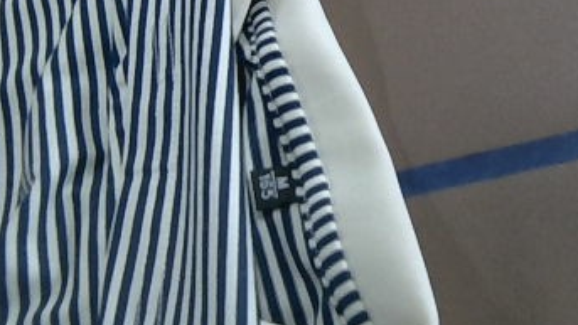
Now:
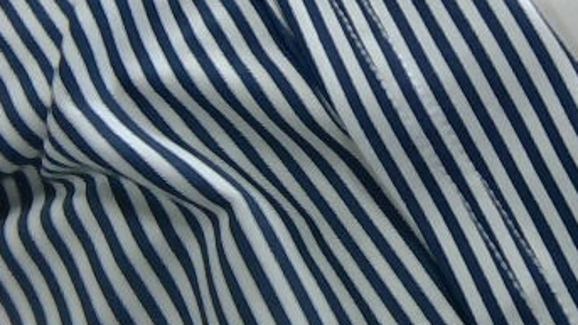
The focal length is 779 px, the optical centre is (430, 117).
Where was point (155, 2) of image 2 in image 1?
[30, 281]
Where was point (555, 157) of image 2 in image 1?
out of view
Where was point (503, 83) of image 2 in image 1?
out of view
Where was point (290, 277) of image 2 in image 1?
out of view
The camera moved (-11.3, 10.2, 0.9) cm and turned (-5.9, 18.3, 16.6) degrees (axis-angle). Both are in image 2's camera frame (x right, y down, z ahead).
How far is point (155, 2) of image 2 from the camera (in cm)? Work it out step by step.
Same point in image 1: (30, 281)
Lens distortion: small
Without the rotation = (30, 281) rotated by (5.9, -18.3, -16.6) degrees = (-264, 400)
Parallax in x = -264 - 155 = -419 px
Pixels from centre = -264 - 430 = -694 px
Depth = (focal length * move right - pixels from centre * move ahead) / parallax = (779 * (-11.3) - (-694) * 0.9) / (-419) = (-8802.7 - (-624.6)) / (-419) = -8178.1 / (-419) = 19.5 cm
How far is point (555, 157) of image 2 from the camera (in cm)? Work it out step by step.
Same point in image 1: out of view, so can't triangulate
Depth ~ 17.7 cm
